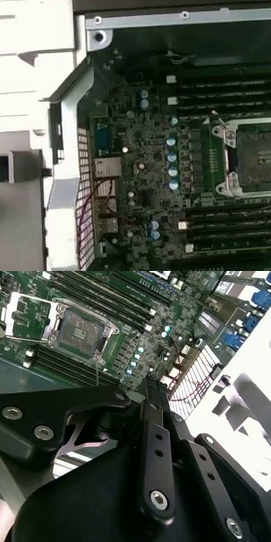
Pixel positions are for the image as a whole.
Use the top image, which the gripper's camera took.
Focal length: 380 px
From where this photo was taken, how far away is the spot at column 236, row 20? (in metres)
Approximately 0.213 meters
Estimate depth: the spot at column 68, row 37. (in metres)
Approximately 0.219 meters
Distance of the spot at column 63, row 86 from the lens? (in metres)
Approximately 0.227 meters
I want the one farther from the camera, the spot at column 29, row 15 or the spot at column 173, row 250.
The spot at column 173, row 250
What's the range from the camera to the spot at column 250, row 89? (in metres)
Approximately 0.355 meters
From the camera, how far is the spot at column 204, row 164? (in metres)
Approximately 0.357 meters
